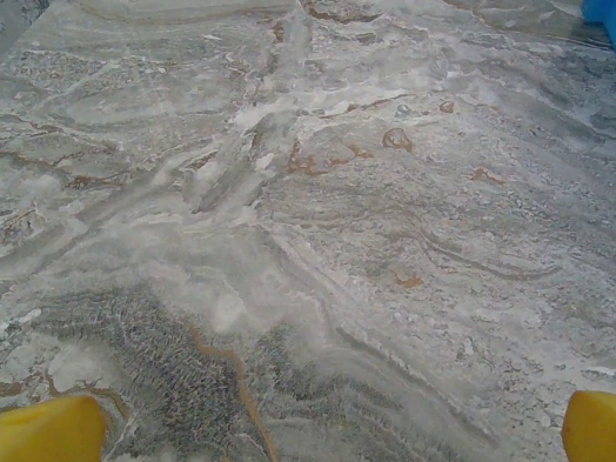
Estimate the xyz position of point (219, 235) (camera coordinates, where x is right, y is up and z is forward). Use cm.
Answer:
(-3.5, -0.2, 18.6)

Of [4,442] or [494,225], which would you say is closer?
[4,442]

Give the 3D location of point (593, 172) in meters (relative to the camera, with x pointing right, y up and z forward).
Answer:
(0.121, 0.025, 0.191)

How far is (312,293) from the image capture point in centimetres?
16.6

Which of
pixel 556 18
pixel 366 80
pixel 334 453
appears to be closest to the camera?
pixel 334 453

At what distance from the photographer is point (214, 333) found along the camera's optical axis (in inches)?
6.28

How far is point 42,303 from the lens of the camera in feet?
0.565

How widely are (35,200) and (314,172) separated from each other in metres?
0.123

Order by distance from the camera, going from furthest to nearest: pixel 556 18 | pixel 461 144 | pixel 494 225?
pixel 556 18, pixel 461 144, pixel 494 225

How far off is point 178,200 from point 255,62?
102 millimetres

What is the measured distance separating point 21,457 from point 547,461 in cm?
12.9

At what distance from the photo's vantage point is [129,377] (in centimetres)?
15.2

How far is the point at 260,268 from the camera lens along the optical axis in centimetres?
17.4

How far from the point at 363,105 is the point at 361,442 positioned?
15.7cm

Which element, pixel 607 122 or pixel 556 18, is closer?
pixel 607 122

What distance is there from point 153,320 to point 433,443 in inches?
4.03

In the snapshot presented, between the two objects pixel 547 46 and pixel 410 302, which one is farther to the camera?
pixel 547 46

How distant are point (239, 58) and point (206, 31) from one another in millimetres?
39

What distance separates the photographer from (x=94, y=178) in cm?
21.1

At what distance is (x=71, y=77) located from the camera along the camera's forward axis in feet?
0.859

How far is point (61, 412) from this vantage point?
0.082 m

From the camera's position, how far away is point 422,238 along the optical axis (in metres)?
0.177

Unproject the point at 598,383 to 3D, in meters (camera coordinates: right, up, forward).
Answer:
(0.091, -0.048, 0.138)
